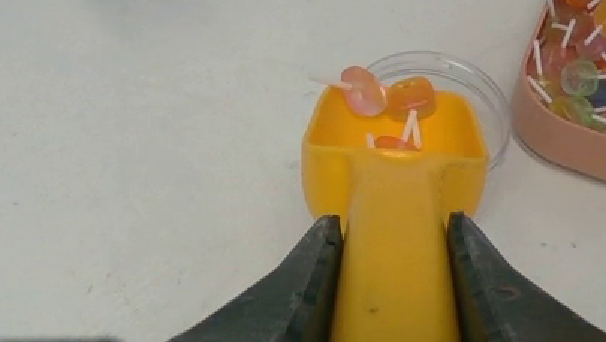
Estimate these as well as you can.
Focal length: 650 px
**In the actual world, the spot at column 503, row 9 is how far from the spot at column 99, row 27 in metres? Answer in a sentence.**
They're about 0.267 m apart.

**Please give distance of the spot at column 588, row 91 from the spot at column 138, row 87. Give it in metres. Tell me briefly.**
About 0.268 m, straight-line.

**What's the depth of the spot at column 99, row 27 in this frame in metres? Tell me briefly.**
Maybe 0.433 m.

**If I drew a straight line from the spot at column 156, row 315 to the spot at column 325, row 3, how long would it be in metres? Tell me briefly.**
Best guess: 0.233 m.

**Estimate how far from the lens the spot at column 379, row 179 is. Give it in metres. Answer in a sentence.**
Its depth is about 0.148 m.

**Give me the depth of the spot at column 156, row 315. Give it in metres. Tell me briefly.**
About 0.322 m.

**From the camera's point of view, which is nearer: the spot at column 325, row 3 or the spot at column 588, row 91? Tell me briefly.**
The spot at column 588, row 91, I think.

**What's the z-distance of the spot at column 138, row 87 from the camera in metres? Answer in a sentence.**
The depth is 0.404 m.

